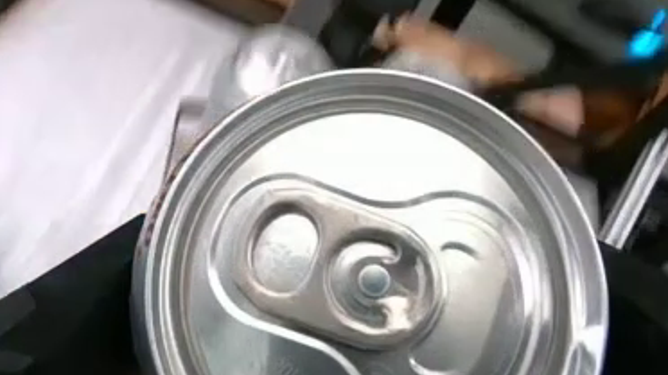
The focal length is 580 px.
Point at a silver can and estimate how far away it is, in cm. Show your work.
Position in the image: (370, 307)
Endpoints: (137, 261), (600, 261)
Span in the image = 600 - 137 = 463 px
Actual span: about 5.6 cm
Distance from the camera = focal length * actual span / span in the image = 580 * 5.6 / 463 = 7.0 cm
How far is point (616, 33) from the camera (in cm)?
85.7
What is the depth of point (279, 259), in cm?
7.0
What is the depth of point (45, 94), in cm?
58.6
